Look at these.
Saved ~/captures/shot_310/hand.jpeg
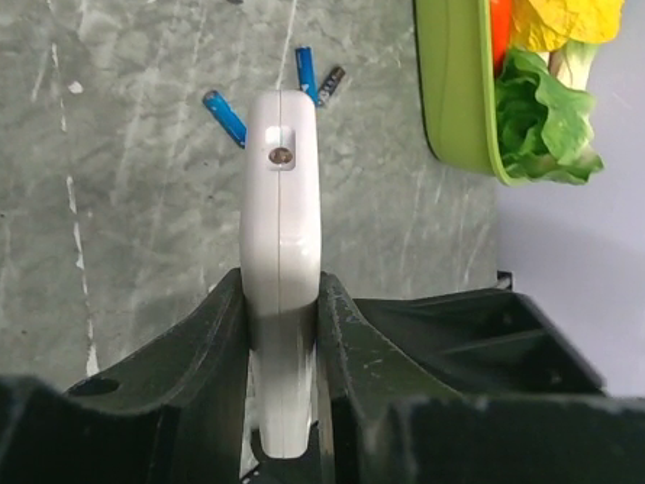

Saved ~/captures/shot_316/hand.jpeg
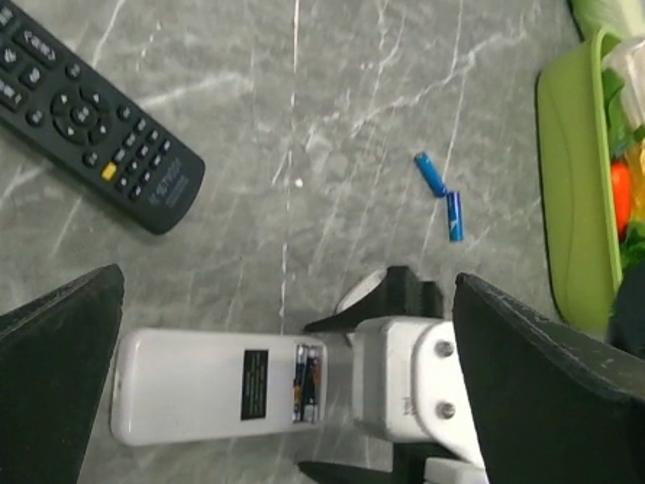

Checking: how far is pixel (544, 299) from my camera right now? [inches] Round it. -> 24 inches.
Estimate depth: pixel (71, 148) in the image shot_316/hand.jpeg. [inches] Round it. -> 10 inches.
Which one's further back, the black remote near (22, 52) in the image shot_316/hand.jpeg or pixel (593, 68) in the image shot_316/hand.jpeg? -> Pixel (593, 68) in the image shot_316/hand.jpeg.
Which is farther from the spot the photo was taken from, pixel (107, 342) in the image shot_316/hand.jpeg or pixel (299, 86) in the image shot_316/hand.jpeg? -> Pixel (299, 86) in the image shot_316/hand.jpeg.
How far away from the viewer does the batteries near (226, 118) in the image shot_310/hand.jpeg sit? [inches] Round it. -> 13 inches.
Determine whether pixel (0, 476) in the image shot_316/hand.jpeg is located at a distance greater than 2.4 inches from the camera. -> Yes.
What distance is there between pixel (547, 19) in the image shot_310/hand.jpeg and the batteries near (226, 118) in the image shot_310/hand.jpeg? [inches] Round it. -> 13 inches.
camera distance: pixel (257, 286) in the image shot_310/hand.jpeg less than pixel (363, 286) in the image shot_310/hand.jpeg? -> Yes.
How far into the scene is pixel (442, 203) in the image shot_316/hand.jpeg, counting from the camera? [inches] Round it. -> 19 inches.
